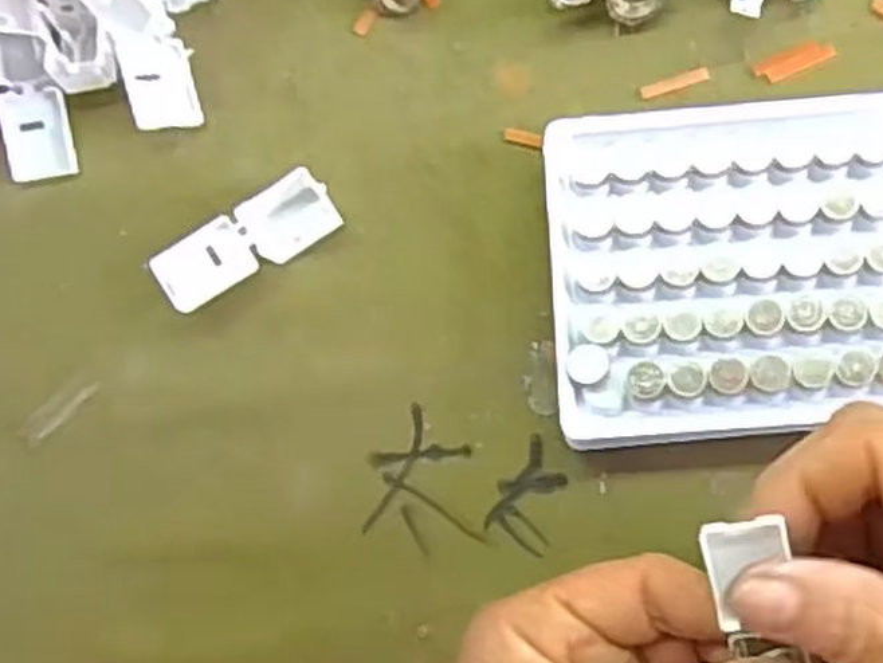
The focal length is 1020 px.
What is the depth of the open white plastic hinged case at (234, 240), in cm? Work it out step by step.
Edge pixels: (164, 294), (328, 193)
True span ≈ 5.8 cm
Apparent span = √((328 - 164)² + (294 - 193)²) = 193 px
Distance from the camera = focal length · true span / apparent span = 1020 · 5.8 / 193 = 30.7 cm
